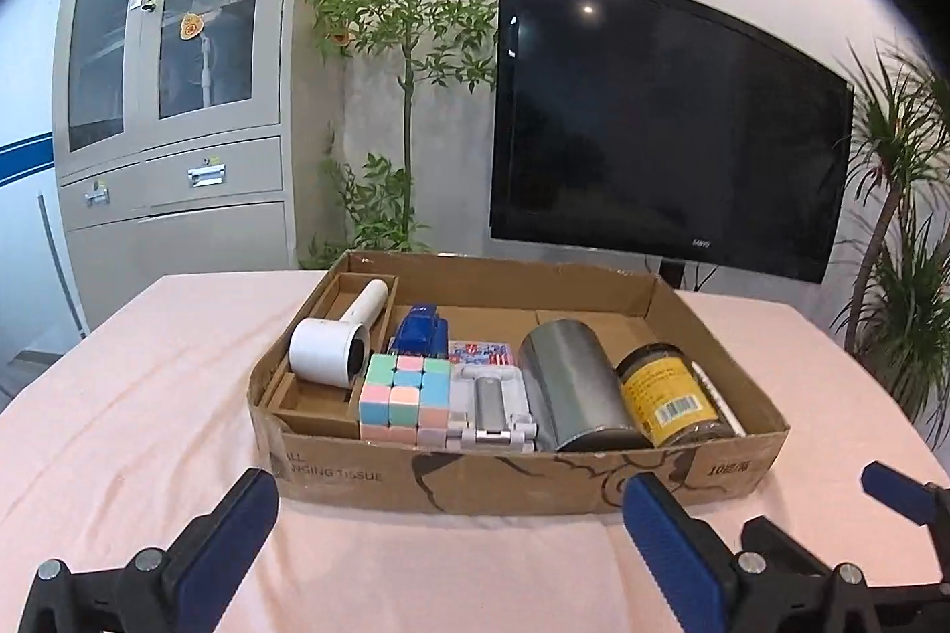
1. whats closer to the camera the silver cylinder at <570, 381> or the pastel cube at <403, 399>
The pastel cube
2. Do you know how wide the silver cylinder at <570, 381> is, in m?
0.072 metres
